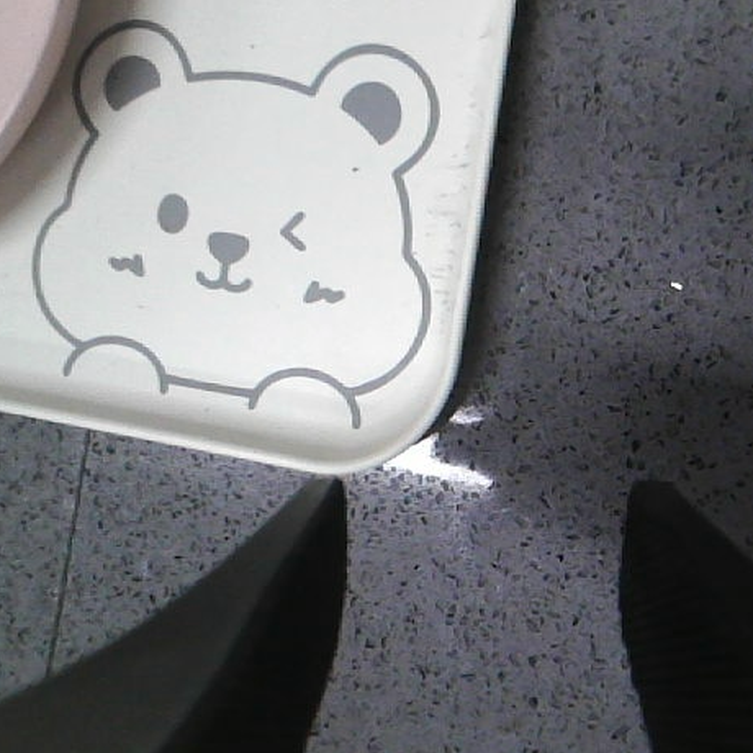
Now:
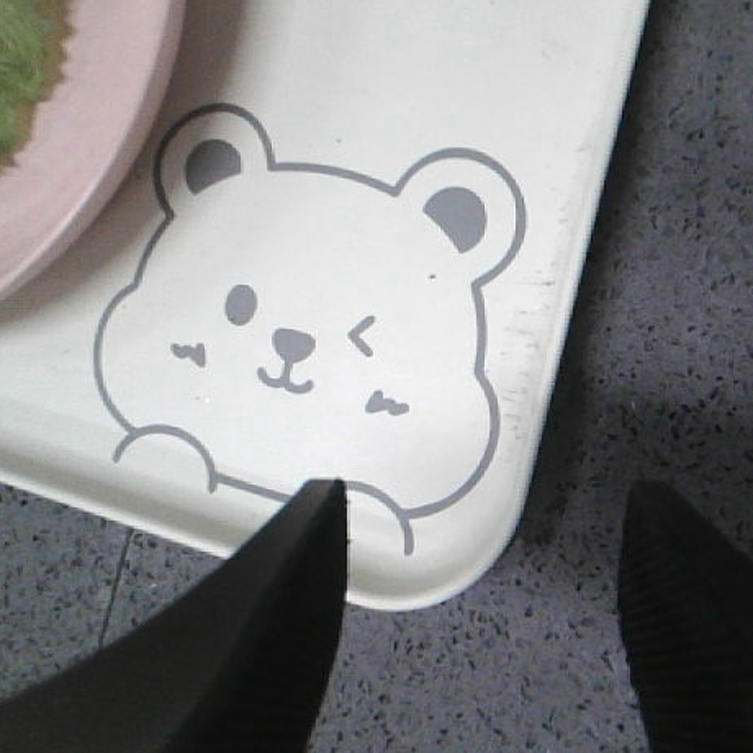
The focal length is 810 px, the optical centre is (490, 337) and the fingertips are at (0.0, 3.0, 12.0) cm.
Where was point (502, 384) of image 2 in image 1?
[429, 263]
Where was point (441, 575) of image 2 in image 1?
[386, 443]
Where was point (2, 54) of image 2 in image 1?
out of view
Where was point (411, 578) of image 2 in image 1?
[359, 450]
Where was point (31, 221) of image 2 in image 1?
out of view
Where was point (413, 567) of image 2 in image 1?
[359, 436]
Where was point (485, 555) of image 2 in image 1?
[425, 416]
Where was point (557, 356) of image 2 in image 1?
[476, 229]
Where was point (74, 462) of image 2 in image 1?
[25, 379]
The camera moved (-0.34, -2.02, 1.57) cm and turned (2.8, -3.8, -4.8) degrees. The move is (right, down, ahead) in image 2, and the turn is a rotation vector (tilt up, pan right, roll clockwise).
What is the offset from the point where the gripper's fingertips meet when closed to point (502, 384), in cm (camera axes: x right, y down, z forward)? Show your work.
In image 1: (429, 263)
Lens distortion: small
Without the rotation = (429, 263) rotated by (-2.8, 3.8, 4.8) degrees = (488, 300)
Disparity in y = 300 - 384 = -84 px
Pixels from centre = 300 - 337 = -37 px
Depth = (focal length * move down - pixels from centre * move ahead) / disparity = (810 * (-2.02) - (-37) * 1.57) / (-84) = (-1636.2 - (-58.09)) / (-84) = -1578.11 / (-84) = 18.8 cm
Right of the camera = (x - centre x) * depth / focal length = (502 - 490) * 18.8 / 810 = 0.3 cm
Down from the camera = (y - centre y) * depth / focal length = (384 - 337) * 18.8 / 810 = 1.1 cm
Offset = (right, down, depth) - fingertips = (0.3, 1.1, 18.8) - (0.0, 3.0, 12.0) = (0.3, -1.9, 6.8) cm
Between the fingers? no
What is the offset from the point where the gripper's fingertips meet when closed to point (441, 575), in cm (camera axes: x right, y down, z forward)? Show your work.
In image 1: (386, 443)
Lens distortion: small
Without the rotation = (386, 443) rotated by (-2.8, 3.8, 4.8) degrees = (429, 476)
Disparity in y = 476 - 575 = -99 px
Pixels from centre = 476 - 337 = 139 px
Depth = (focal length * move down - pixels from centre * move ahead) / disparity = (810 * (-2.02) - 139 * 1.57) / (-99) = (-1636.2 - 218.23) / (-99) = -1854.43 / (-99) = 18.7 cm
Right of the camera = (x - centre x) * depth / focal length = (441 - 490) * 18.7 / 810 = -1.1 cm
Down from the camera = (y - centre y) * depth / focal length = (575 - 337) * 18.7 / 810 = 5.5 cm
Offset = (right, down, depth) - fingertips = (-1.1, 5.5, 18.7) - (0.0, 3.0, 12.0) = (-1.1, 2.5, 6.7) cm
Between the fingers? no
